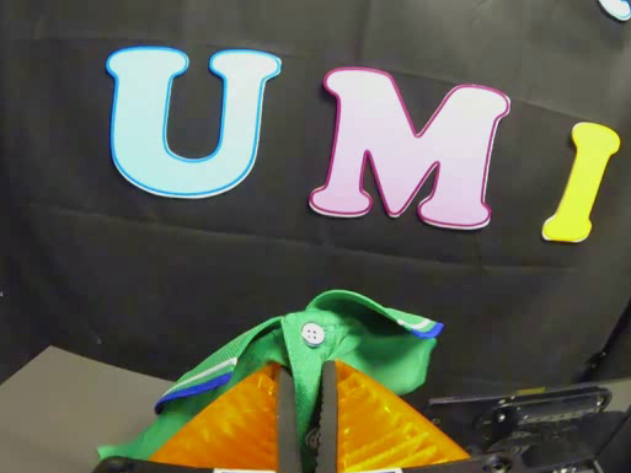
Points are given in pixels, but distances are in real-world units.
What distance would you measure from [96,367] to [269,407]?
1.262ft

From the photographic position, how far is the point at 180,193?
0.708m

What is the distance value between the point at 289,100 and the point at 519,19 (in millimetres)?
500

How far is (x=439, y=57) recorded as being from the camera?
0.635 metres

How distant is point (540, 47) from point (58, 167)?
3.307 feet

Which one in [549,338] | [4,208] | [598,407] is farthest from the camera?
[549,338]

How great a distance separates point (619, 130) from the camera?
26.38 inches

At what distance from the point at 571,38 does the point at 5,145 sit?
123.5 centimetres

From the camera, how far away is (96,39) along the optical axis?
0.597 metres

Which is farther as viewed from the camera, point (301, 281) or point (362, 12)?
point (301, 281)

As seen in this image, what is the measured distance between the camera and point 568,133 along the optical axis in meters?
0.676

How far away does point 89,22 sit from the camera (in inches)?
22.91

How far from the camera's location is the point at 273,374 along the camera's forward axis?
13.4 cm

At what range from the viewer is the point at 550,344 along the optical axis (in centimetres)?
82.9

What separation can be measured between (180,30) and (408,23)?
0.416 m

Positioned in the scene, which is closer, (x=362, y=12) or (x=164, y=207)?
(x=362, y=12)

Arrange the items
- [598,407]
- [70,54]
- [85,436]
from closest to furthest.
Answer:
[85,436], [598,407], [70,54]

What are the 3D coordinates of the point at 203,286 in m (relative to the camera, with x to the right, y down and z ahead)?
(-0.219, 0.116, 0.767)

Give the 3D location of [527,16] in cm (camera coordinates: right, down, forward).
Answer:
(42.5, -48.9, 60.1)

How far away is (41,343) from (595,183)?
1.380 m

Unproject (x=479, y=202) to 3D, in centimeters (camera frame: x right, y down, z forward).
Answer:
(31.1, -7.1, 72.1)

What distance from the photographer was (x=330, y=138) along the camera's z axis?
26.94 inches

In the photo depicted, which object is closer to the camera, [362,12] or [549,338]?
[362,12]
